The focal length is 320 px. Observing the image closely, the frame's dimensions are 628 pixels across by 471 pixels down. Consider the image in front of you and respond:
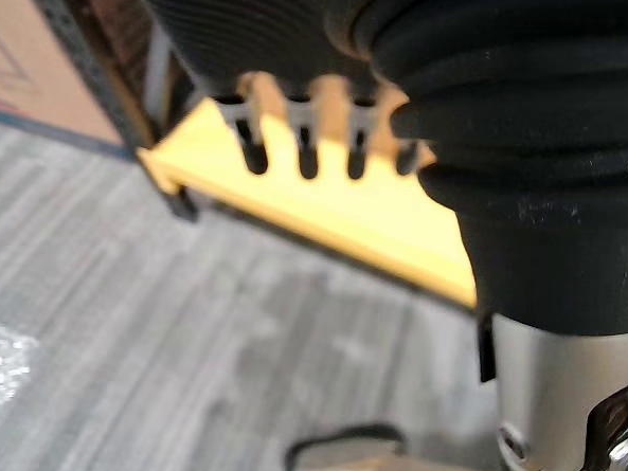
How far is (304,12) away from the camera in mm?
75

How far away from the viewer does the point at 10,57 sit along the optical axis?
55.6 cm

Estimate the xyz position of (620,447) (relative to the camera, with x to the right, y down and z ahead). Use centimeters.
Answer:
(9.5, 6.6, 9.6)

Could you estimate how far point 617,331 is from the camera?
0.215ft

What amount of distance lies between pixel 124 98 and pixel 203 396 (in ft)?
1.50

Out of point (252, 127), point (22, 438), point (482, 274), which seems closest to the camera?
point (482, 274)

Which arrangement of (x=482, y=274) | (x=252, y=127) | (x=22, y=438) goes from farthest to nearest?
(x=22, y=438) → (x=252, y=127) → (x=482, y=274)

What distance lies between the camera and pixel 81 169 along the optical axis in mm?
696

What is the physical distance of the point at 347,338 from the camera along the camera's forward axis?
57.3cm

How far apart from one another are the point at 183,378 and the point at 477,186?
577 mm

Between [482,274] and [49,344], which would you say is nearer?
[482,274]

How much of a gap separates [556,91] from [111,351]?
65.1 cm

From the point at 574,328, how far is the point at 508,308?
0.042ft

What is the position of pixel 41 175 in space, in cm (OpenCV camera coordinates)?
(-57.6, -12.8, 69.1)

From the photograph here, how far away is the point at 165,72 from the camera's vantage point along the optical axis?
0.46 m

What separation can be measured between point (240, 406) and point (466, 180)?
55.2cm

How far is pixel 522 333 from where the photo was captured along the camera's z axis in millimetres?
79

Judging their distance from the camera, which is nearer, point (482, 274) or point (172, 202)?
point (482, 274)

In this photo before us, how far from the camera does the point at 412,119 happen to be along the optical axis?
70mm

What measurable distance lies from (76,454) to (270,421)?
0.932ft

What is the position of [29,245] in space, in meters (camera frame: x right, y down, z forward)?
(-0.542, 0.018, 0.619)

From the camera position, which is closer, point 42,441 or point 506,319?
point 506,319

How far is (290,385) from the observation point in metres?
0.53
